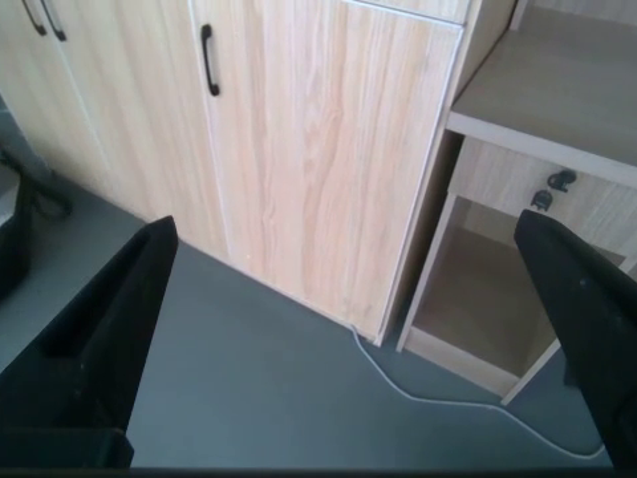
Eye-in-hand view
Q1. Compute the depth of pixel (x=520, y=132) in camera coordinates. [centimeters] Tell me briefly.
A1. Pixel (x=520, y=132) sits 60.3 cm from the camera.

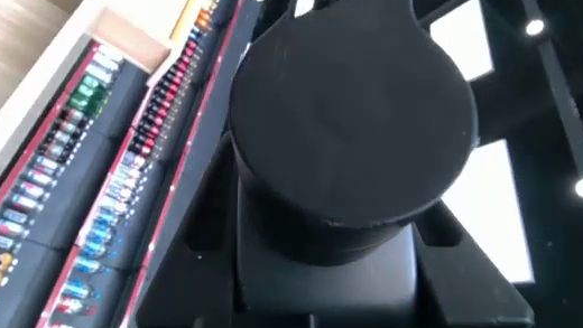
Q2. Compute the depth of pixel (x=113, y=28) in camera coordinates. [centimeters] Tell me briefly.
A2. Pixel (x=113, y=28) sits 78.3 cm from the camera.

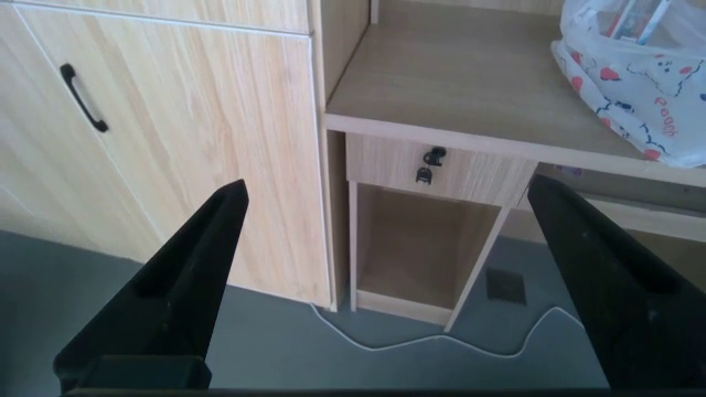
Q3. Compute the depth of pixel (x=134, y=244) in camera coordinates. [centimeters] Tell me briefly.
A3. Pixel (x=134, y=244) sits 98.0 cm from the camera.

